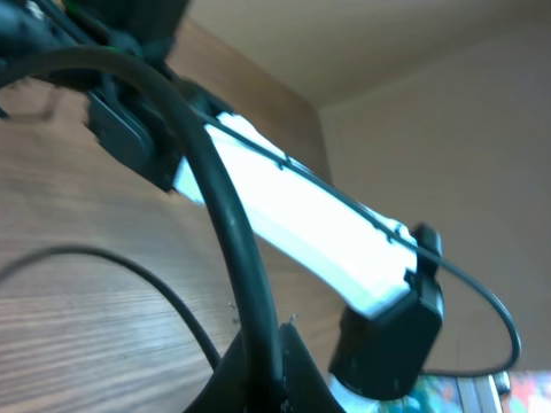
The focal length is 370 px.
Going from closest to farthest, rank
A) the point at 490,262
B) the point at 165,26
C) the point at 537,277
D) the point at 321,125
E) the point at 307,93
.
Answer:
the point at 165,26 < the point at 537,277 < the point at 490,262 < the point at 307,93 < the point at 321,125

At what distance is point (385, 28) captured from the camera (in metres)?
0.838

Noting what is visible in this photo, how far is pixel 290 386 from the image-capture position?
6.3 cm

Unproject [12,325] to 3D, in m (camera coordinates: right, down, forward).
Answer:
(-0.252, 0.114, 0.349)

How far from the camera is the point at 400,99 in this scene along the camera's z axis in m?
1.028

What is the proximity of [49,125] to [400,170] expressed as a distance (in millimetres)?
831

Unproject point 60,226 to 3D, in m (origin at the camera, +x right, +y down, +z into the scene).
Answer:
(-0.240, 0.022, 0.411)

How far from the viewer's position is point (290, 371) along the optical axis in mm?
68

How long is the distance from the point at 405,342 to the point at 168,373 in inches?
13.31

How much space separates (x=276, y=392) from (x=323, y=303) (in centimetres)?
83.0

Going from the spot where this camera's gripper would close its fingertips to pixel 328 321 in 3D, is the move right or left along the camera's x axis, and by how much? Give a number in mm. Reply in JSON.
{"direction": "right", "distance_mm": 125}

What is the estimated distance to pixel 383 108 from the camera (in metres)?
1.050

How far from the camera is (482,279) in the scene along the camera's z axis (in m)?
0.864

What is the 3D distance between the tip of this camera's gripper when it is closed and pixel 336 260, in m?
0.168

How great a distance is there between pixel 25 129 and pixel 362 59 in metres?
0.777

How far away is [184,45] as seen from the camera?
2.223 ft

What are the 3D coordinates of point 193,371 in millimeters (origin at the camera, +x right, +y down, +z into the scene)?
(-114, 228, 512)

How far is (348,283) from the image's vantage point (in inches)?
10.43

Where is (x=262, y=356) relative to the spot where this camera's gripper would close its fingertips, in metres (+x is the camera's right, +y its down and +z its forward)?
(-0.001, -0.007, -0.027)

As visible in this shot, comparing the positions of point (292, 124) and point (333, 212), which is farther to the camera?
point (292, 124)

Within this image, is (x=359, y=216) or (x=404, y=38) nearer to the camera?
(x=359, y=216)

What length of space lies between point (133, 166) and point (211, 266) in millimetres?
357

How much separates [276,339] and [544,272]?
93.8 centimetres

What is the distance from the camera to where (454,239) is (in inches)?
35.76

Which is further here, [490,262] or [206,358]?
[490,262]

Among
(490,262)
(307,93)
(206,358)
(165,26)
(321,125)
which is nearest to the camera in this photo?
(165,26)

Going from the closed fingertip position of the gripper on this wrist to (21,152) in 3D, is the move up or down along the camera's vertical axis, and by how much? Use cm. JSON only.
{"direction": "up", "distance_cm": 9.3}
